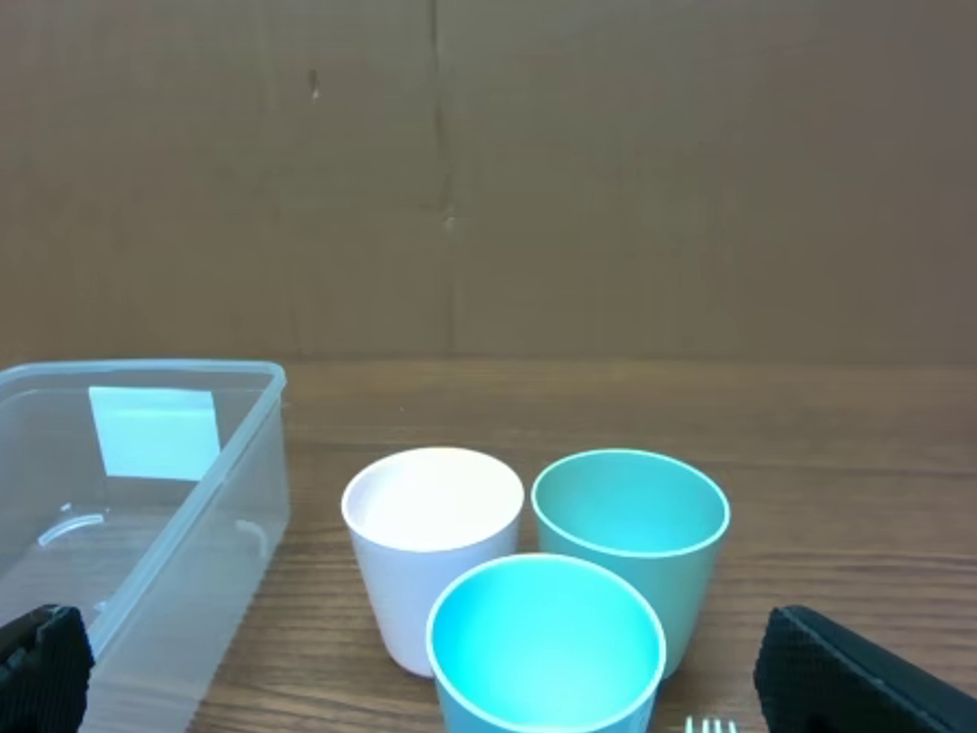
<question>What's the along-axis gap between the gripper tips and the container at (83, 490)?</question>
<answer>About 312 mm</answer>
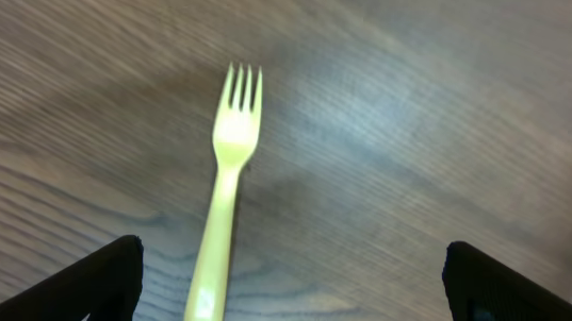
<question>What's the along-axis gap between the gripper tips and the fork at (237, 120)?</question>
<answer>About 111 mm</answer>
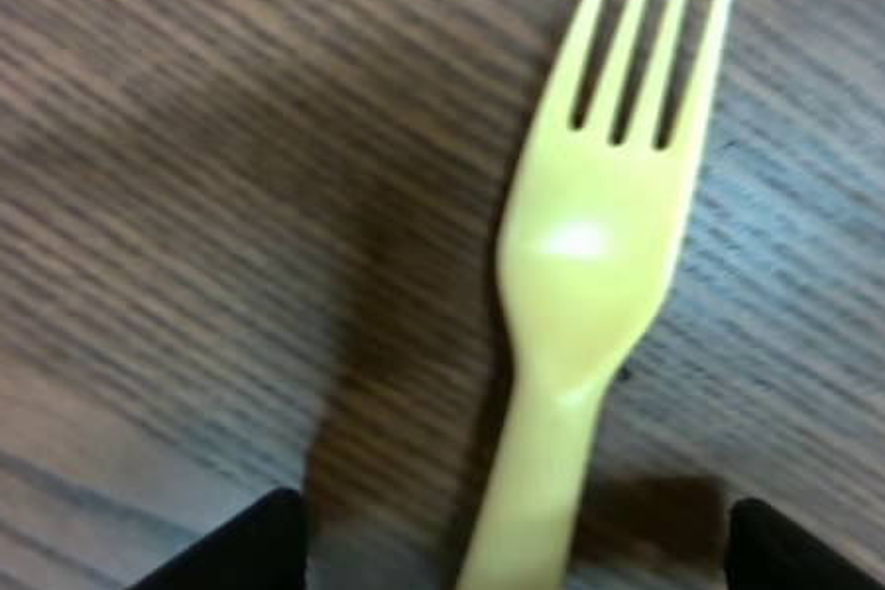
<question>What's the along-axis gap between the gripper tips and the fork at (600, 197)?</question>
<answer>About 18 mm</answer>
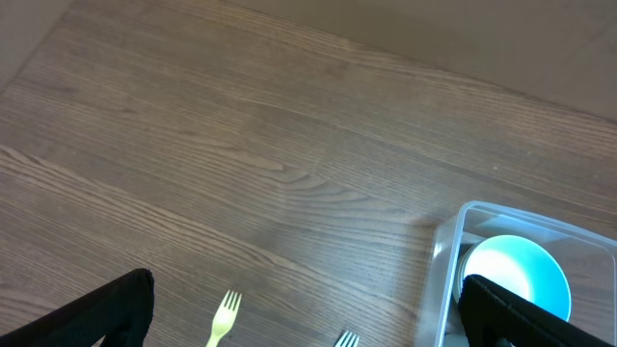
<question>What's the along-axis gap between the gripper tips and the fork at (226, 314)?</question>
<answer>About 207 mm</answer>
